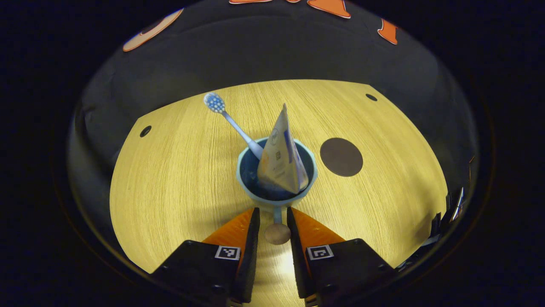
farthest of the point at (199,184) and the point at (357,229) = The point at (199,184)
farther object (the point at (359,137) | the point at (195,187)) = The point at (359,137)
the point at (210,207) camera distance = 218 mm
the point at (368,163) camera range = 257 mm
